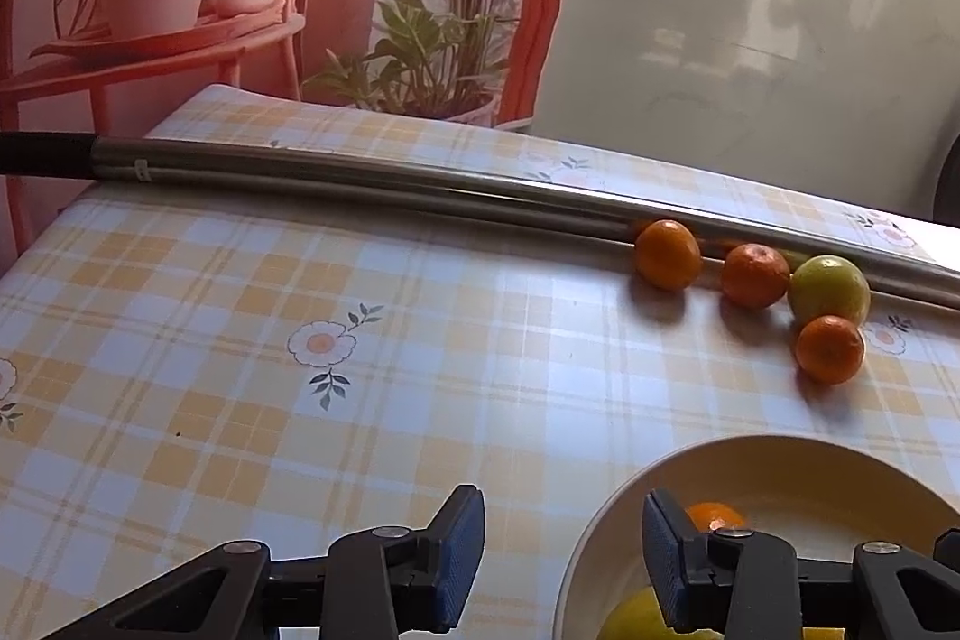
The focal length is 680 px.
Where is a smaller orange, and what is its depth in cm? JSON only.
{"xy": [830, 345], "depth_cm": 33.0}
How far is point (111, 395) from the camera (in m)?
0.245
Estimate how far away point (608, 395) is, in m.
0.306
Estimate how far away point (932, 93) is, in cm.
136.6
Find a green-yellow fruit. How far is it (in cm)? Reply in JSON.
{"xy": [825, 283], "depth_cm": 35.3}
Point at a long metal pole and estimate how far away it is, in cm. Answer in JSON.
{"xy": [569, 210], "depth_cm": 38.7}
